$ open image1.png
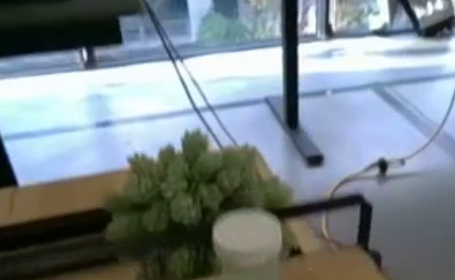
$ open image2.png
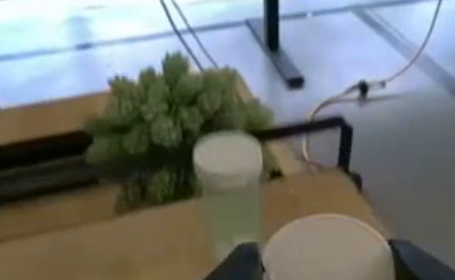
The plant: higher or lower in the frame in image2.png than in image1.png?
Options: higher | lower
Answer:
higher
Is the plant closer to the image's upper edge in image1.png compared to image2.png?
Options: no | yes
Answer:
no
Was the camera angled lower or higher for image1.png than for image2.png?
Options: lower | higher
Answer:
higher
